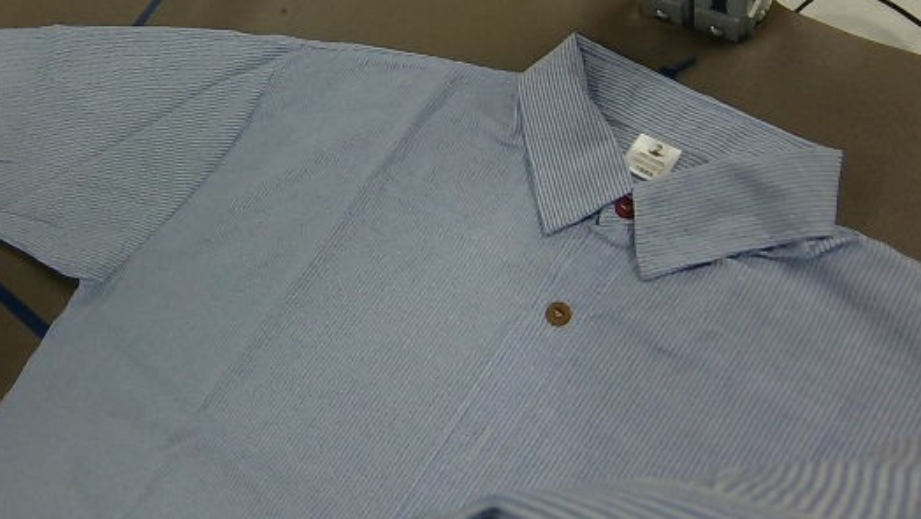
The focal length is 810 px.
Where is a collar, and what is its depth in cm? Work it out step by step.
Position in the image: (749, 187)
Edge pixels: (518, 115), (799, 240)
Size in pixels = √((799 − 518)² + (240 − 115)²) = 308 px
True size ≈ 16.6 cm
Distance = focal length × true size ÷ size in pixels = 810 × 16.6 ÷ 308 = 43.7 cm
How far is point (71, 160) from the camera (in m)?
0.620
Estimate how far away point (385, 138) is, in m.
0.531
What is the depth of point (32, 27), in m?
0.713
